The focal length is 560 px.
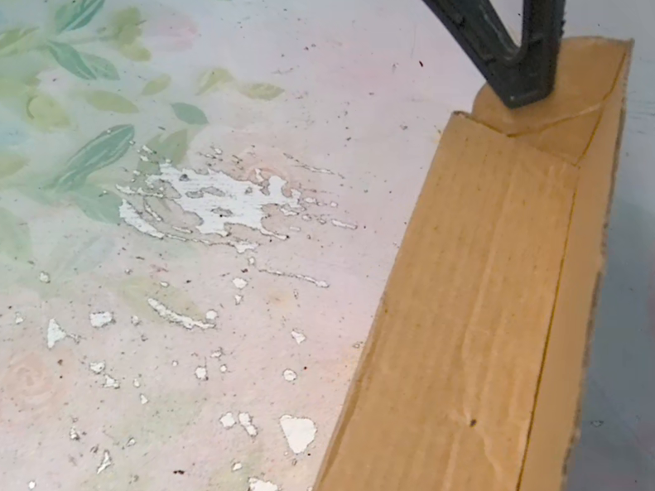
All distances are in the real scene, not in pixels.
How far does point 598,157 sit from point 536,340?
0.059m

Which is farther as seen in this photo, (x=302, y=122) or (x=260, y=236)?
(x=302, y=122)

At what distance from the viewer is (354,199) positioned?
15.19 inches

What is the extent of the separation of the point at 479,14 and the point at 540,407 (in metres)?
0.111

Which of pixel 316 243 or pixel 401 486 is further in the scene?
pixel 316 243

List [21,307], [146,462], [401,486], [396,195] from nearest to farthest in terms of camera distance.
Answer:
1. [401,486]
2. [146,462]
3. [21,307]
4. [396,195]

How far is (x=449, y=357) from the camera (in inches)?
5.89

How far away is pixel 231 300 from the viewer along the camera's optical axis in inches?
13.30

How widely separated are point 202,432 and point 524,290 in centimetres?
19.7

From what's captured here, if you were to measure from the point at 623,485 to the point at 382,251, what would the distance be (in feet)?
0.637

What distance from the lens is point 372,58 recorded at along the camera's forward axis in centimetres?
46.4

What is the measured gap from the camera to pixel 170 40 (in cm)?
45.7

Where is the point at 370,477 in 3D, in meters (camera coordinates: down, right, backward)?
(0.053, 0.011, -0.129)

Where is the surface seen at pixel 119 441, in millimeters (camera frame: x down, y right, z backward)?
(96, -106, -288)

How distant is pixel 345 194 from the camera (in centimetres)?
38.8

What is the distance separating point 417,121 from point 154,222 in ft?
0.652

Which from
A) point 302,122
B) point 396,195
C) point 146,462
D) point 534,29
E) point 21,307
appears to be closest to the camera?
point 534,29

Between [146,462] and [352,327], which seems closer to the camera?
[146,462]

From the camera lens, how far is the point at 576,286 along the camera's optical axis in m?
0.148

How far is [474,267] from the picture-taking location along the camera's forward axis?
167mm

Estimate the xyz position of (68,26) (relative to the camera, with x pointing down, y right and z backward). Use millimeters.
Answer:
(-140, -181, -457)

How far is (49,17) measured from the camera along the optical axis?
0.460 meters

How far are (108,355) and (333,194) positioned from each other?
169mm
